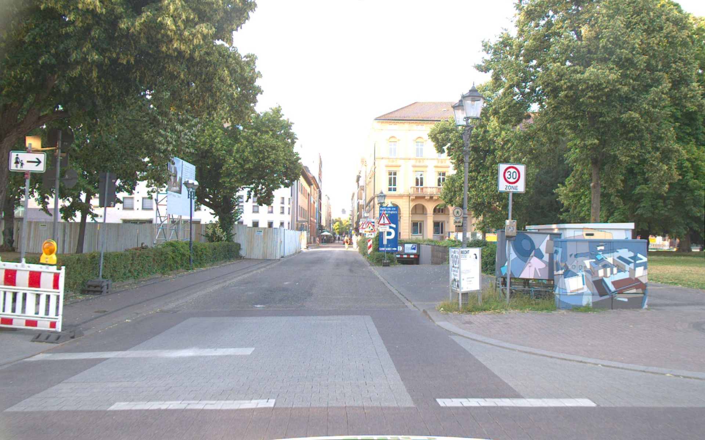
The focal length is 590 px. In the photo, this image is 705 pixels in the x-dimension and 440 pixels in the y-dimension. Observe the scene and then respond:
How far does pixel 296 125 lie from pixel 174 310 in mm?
26904

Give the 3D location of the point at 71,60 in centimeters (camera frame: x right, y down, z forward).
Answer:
(-508, -263, 1050)

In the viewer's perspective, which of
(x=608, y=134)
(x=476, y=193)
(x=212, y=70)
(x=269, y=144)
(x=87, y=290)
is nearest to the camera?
(x=212, y=70)

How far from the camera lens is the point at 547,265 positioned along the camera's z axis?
13288 millimetres

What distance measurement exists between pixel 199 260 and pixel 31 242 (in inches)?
683

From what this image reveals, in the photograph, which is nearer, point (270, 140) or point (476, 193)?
point (270, 140)

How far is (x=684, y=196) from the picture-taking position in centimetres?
3037

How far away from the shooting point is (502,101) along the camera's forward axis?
2510 cm

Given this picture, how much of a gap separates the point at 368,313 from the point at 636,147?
50.8ft

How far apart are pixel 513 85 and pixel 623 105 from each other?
4263mm

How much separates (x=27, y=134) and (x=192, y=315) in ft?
16.7

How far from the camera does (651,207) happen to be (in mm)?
30455

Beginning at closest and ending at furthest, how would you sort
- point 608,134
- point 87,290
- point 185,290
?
point 87,290 → point 185,290 → point 608,134

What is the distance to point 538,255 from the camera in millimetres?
13276

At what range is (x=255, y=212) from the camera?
76165 mm

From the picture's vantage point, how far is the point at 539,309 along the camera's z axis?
40.2ft

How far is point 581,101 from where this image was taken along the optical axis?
22.6 m

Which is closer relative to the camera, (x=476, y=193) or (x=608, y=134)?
(x=608, y=134)

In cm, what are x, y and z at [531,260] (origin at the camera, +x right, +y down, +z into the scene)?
(388, 95, 1331)

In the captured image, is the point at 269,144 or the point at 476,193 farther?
the point at 476,193

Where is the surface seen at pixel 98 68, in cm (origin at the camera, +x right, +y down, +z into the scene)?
(-525, -286, 1199)

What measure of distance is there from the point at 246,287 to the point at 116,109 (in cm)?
819

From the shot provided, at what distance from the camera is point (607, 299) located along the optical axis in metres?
12.3
